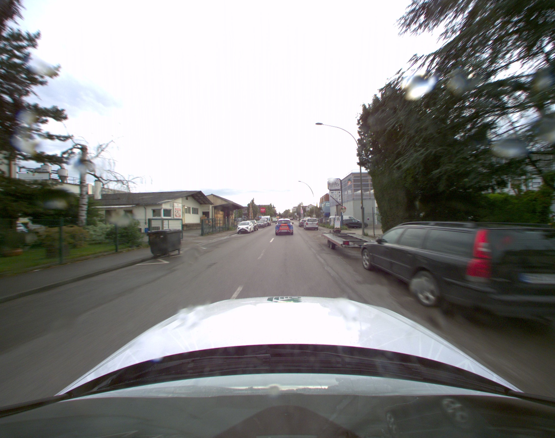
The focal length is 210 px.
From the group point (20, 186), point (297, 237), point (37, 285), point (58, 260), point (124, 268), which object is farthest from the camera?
point (297, 237)

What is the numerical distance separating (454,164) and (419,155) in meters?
1.46

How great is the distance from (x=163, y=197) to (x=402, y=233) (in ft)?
107

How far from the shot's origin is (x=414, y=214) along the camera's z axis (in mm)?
10537

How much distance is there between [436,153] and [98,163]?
49.2 feet

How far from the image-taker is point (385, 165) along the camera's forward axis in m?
11.6

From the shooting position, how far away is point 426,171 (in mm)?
9042

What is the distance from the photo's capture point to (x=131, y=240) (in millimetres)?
12312

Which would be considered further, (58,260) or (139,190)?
(139,190)

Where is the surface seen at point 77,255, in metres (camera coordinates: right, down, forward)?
(-8.76, 1.62, 8.91)

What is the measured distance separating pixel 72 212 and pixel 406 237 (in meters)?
17.2

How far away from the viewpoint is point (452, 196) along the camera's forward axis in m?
10.2

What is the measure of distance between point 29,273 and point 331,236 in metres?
11.4

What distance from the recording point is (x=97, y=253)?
31.6ft

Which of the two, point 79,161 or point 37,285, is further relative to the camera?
point 79,161

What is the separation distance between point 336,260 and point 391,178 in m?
6.43

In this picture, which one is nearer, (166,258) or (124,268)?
(124,268)

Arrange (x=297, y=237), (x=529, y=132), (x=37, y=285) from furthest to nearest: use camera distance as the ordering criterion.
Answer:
(x=297, y=237) > (x=37, y=285) > (x=529, y=132)

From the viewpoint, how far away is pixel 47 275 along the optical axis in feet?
20.7

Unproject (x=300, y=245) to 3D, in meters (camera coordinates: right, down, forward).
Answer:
(1.04, 1.54, 11.53)

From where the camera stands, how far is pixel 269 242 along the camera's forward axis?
44.5ft

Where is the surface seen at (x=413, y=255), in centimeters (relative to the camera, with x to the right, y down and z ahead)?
(249, 71, 392)

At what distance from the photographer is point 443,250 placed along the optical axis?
3.24 metres
